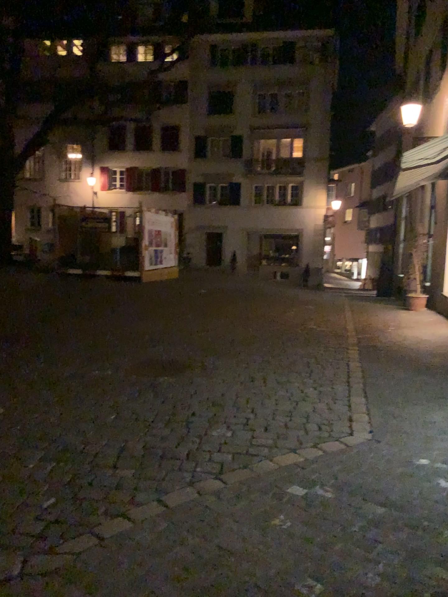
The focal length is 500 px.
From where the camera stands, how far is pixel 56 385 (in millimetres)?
4656

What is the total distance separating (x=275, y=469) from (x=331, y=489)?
1.30 feet

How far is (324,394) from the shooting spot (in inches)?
179

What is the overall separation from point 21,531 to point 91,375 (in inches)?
102

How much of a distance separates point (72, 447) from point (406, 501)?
2.14 metres

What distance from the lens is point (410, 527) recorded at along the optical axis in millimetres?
2482

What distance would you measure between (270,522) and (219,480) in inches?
19.9

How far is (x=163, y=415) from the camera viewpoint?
402 centimetres

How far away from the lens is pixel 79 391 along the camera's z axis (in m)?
4.49

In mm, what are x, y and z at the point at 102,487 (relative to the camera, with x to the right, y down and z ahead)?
(-700, 1136, 2879)

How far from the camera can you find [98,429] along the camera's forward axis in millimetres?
3711

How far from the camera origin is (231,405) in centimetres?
426

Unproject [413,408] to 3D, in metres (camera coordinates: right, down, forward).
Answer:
(1.59, 0.98, 4.16)

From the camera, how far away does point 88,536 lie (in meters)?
2.42

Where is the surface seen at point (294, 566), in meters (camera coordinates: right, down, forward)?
(0.32, 1.22, 2.20)

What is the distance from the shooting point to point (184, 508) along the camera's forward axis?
2.66 metres
